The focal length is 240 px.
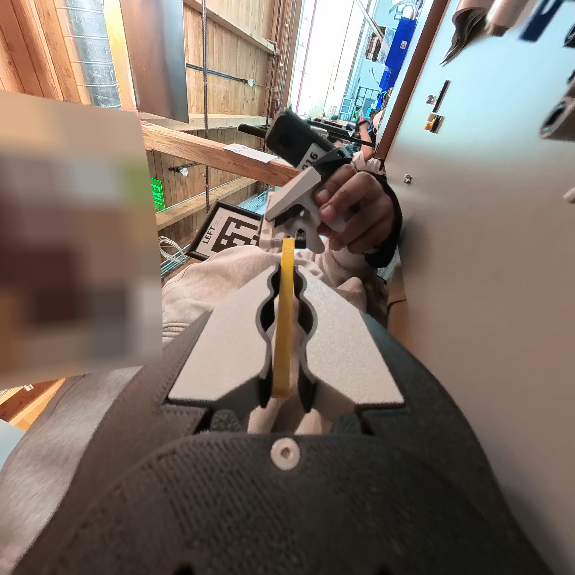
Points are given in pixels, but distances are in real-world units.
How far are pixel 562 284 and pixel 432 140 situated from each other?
10.21 inches

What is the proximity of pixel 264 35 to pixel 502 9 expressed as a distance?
261.11 inches

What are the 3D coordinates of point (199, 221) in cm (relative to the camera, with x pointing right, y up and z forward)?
(-165.9, 123.7, 453.9)

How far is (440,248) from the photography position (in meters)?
0.152

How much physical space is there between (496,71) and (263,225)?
185 mm

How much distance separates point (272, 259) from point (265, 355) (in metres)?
0.280

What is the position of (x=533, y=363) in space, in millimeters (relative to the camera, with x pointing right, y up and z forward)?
(70, -22, 68)

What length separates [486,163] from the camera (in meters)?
0.132

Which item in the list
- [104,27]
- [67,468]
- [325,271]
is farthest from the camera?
[104,27]

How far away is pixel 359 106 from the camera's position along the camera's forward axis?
4629mm

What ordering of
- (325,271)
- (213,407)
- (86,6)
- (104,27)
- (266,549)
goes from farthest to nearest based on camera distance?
(104,27), (86,6), (325,271), (213,407), (266,549)

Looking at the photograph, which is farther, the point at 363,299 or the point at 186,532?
the point at 363,299

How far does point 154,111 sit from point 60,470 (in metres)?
2.942

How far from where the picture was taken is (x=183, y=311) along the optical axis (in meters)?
0.351

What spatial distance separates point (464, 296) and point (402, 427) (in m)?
0.080

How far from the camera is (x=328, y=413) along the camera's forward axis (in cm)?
7.3

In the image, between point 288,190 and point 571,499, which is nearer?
point 571,499

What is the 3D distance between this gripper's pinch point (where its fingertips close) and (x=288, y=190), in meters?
0.072

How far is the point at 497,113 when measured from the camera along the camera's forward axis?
0.454ft

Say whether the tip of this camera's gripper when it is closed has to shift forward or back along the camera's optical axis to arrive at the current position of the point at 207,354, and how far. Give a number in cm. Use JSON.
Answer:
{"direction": "back", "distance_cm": 7.6}

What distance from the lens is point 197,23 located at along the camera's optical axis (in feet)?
10.329

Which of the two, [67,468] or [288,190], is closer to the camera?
[288,190]

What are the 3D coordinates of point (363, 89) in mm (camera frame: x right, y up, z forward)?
(1427, 3729, 4534)

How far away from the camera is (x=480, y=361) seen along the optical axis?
0.088 meters

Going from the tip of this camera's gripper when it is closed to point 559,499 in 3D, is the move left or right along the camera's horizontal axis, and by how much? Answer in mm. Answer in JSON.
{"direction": "right", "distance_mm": 59}

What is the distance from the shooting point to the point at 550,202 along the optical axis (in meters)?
0.081

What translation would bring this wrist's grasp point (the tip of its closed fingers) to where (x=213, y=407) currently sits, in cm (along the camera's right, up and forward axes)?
(-1.9, -4.6, -9.0)
